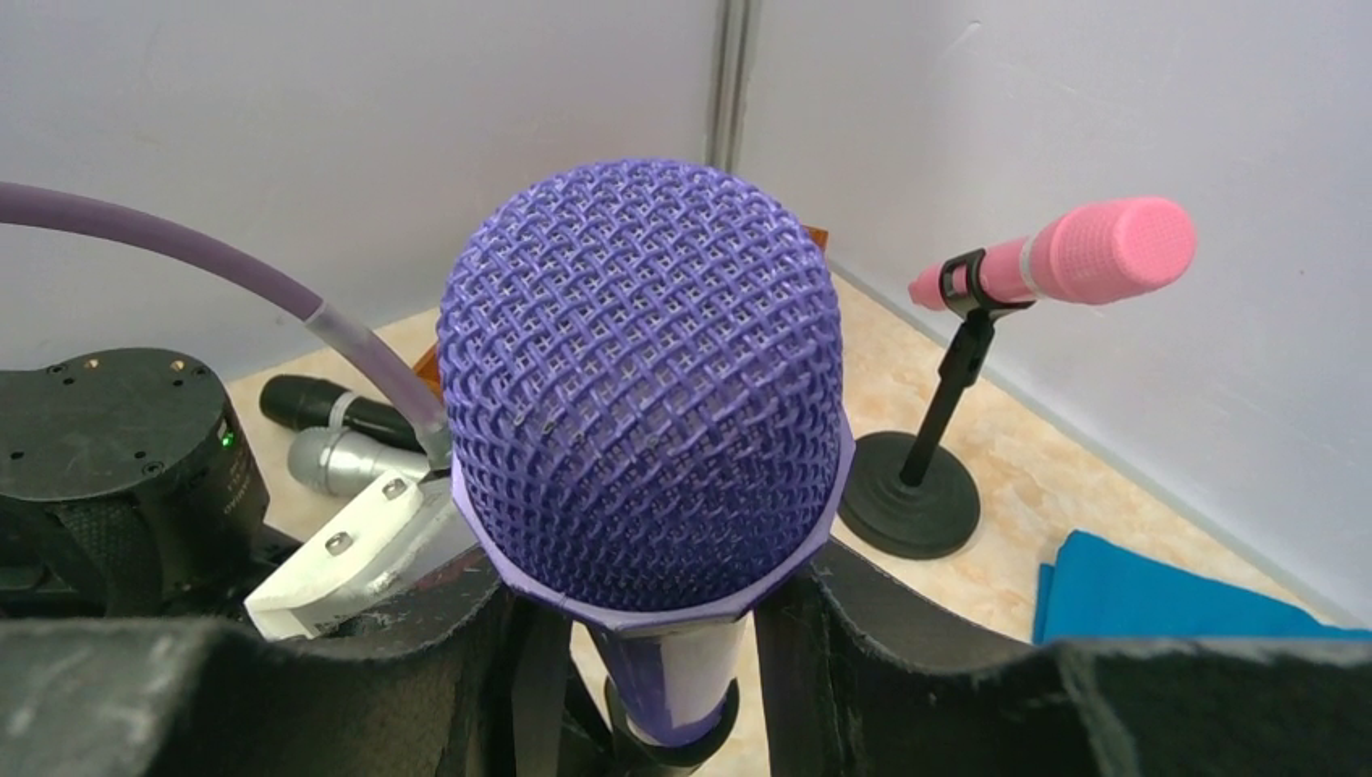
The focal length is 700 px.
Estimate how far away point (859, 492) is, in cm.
50.1
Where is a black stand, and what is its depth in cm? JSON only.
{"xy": [911, 502], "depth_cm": 49.9}
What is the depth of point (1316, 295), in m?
0.454
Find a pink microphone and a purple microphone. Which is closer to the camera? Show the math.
Pink microphone: at (1112, 251), depth ≈ 28.3 cm
Purple microphone: at (641, 343), depth ≈ 7.4 cm
Comparison: 7.4 < 28.3
Closer: purple microphone
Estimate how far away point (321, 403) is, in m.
0.484
